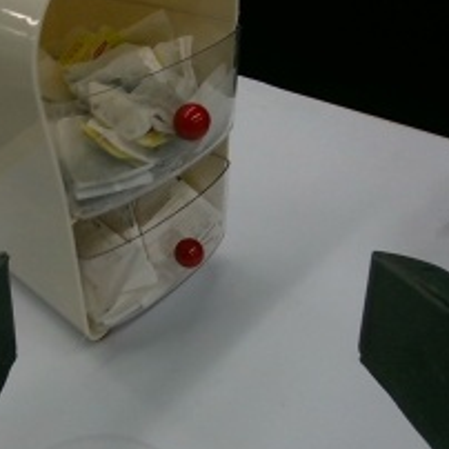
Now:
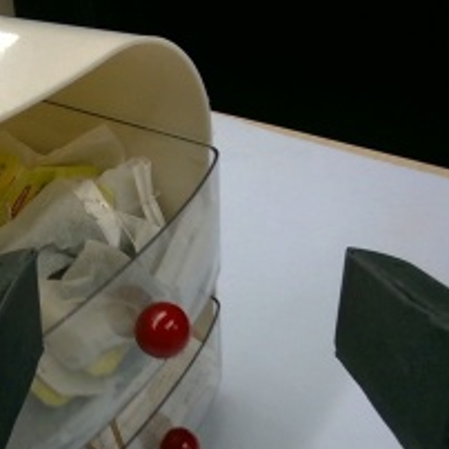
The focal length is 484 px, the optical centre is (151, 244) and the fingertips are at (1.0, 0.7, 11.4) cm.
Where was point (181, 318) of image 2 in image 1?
[205, 114]
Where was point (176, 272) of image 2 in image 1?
[204, 100]
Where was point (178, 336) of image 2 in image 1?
[201, 125]
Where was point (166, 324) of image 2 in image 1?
[193, 115]
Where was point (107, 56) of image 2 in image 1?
out of view
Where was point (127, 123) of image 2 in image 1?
[178, 11]
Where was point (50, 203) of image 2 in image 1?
[119, 54]
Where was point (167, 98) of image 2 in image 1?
out of view
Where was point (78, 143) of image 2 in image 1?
[141, 24]
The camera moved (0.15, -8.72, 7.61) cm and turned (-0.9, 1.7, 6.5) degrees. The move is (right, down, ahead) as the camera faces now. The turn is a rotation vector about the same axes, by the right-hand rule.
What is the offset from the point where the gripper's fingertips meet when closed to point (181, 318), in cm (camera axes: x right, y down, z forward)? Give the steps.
In image 1: (205, 114)
Lens distortion: small
Without the rotation = (205, 114) rotated by (0.9, -1.7, -6.5) degrees = (175, 102)
Disparity in y = 102 - 318 = -216 px
Pixels from centre = 102 - 244 = -142 px
Depth = (focal length · move down - pixels from centre · move ahead) / disparity = (484 · (-8.72) - (-142) · 7.61) / (-216) = (-4220.48 - (-1080.62)) / (-216) = -3139.86 / (-216) = 14.5 cm
Right of the camera = (x - centre x) · depth / focal length = (181 - 151) · 14.5 / 484 = 0.9 cm
Down from the camera = (y - centre y) · depth / focal length = (318 - 244) · 14.5 / 484 = 2.2 cm
Offset = (right, down, depth) - fingertips = (0.9, 2.2, 14.5) - (1.0, 0.7, 11.4) = (-0.1, 1.5, 3.1) cm
If I closed now, would that point be between the fingertips? no
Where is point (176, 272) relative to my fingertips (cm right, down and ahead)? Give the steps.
In image 1: (204, 100)
Lens distortion: small
Without the rotation = (204, 100) rotated by (0.9, -1.7, -6.5) degrees = (173, 88)
Disparity in y = 88 - 272 = -184 px
Pixels from centre = 88 - 244 = -156 px
Depth = (focal length · move down - pixels from centre · move ahead) / disparity = (484 · (-8.72) - (-156) · 7.61) / (-184) = (-4220.48 - (-1187.16)) / (-184) = -3033.32 / (-184) = 16.5 cm
Right of the camera = (x - centre x) · depth / focal length = (176 - 151) · 16.5 / 484 = 0.9 cm
Down from the camera = (y - centre y) · depth / focal length = (272 - 244) · 16.5 / 484 = 1.0 cm
Offset = (right, down, depth) - fingertips = (0.9, 1.0, 16.5) - (1.0, 0.7, 11.4) = (-0.1, 0.3, 5.1) cm
If I closed now, would that point be between the fingertips? no
